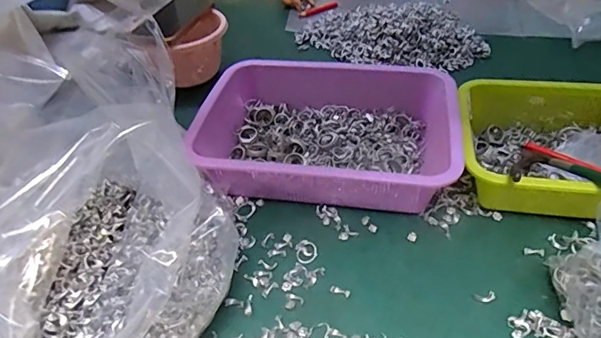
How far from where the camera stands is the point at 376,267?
0.474 meters

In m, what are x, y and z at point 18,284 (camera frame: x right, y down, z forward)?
(-0.239, 0.098, 0.394)

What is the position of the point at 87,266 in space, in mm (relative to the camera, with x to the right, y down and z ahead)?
(-188, 86, 411)

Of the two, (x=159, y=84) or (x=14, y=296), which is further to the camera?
(x=159, y=84)

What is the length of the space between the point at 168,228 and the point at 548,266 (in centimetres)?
37.1

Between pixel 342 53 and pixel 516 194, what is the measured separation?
1.283ft

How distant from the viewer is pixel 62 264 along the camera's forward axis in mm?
411

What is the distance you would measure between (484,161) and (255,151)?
0.907 ft

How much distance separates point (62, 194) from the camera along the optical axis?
35.2cm

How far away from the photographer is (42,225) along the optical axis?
331 mm

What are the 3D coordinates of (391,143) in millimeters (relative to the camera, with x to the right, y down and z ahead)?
(115, -33, 588)

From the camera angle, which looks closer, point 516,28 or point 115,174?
point 115,174

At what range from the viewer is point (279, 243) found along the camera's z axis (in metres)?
0.500

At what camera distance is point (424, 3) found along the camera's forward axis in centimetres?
89.6

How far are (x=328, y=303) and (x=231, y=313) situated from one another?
0.304 feet

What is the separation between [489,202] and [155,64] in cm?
41.0

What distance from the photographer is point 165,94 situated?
0.528 m

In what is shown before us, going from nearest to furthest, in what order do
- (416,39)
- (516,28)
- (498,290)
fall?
(498,290) → (416,39) → (516,28)

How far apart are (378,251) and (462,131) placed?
6.27 inches

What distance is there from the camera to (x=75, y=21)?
678mm

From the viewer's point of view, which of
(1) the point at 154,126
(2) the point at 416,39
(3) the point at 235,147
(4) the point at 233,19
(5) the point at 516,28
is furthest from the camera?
(4) the point at 233,19

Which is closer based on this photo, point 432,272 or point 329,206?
point 432,272

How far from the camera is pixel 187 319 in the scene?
0.402 meters
